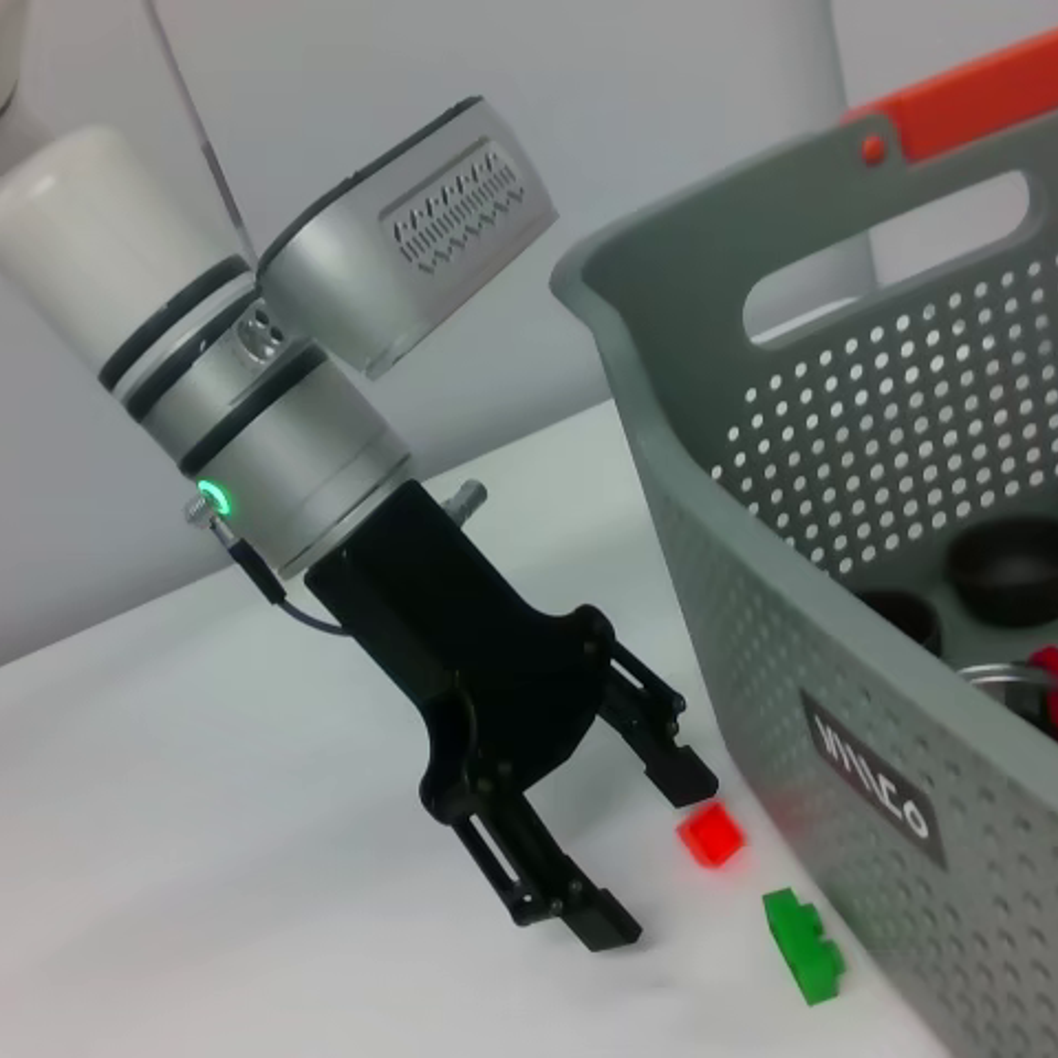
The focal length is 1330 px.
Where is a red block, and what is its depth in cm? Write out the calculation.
Pixel: (708, 834)
Endpoints: (692, 811), (729, 858)
Apparent size = sqrt((729 - 692)^2 + (858 - 811)^2) = 60 px
Actual size: about 1.9 cm
Distance = focal length * actual size / apparent size = 1330 * 1.9 / 60 = 42.1 cm
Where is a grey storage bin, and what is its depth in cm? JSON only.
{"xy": [929, 497], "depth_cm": 49.8}
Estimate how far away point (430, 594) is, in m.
0.39
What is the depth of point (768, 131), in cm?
74.7
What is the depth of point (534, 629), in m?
0.40
